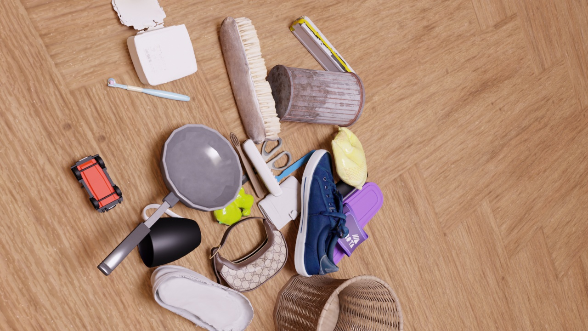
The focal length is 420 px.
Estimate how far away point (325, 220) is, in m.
0.87
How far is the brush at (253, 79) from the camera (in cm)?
89.4
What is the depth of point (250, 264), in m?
0.85
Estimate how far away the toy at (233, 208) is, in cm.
88.5
